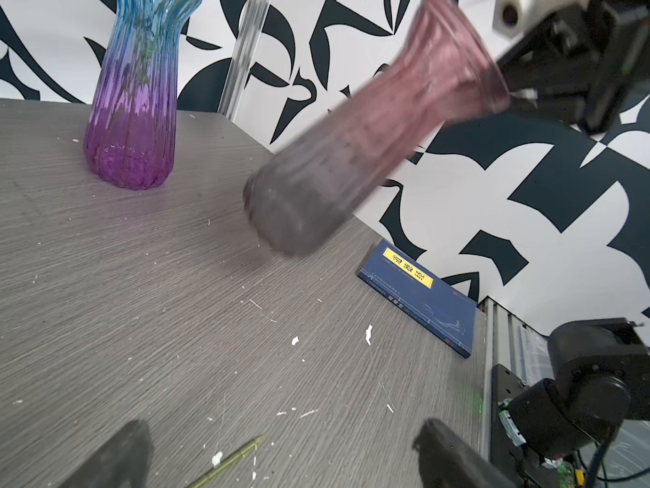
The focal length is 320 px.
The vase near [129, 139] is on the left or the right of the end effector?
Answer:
left
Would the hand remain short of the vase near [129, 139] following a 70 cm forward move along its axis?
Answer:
nope
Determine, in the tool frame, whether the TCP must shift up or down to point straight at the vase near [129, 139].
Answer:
up
